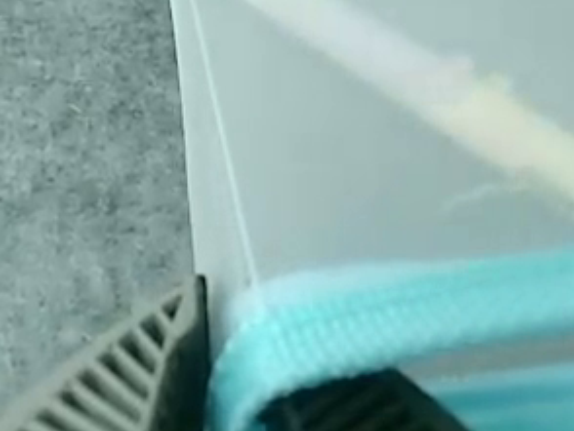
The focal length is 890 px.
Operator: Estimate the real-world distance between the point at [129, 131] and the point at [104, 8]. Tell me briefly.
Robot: Around 3.8 cm.
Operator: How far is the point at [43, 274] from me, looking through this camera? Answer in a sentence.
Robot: It's 19.1 cm away.
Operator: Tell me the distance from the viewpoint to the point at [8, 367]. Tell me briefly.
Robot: 18.2 cm or so.
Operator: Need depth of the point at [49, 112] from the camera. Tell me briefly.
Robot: 20.6 cm from the camera.
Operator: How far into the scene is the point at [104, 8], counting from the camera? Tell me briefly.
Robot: Estimated at 22.3 cm.
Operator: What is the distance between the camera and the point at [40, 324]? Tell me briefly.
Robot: 18.6 cm from the camera.
